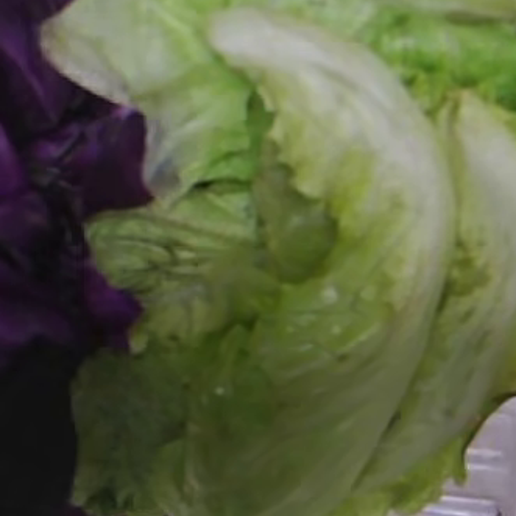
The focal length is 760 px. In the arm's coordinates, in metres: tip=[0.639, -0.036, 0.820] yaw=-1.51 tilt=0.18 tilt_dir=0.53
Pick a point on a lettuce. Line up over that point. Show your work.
Lettuce: pixel (315, 298)
Spot straight below the gripper: (304, 390)
Offset right in the image ≈ 0.001 m
Offset up in the image ≈ 0.015 m
Image right, in the arm's axes = (cos(yaw), sin(yaw)) = (cos(-1.51), sin(-1.51)) = (0.061, -0.998)
Image up, in the arm's axes = (-sin(yaw), cos(yaw)) = (0.998, 0.061)
Move = offset right × image right + offset up × image up = 0.001 × (0.061, -0.998) + 0.015 × (0.998, 0.061) = (0.015, 0.000) m
New position = tip + move = (0.639, -0.036) + (0.015, 0.000) = (0.654, -0.036) m
Distance to move = √(0.015² + 0.000²) = 0.015 m
Lined up already (within 0.02 m)? 0.015 < 0.02, so yes
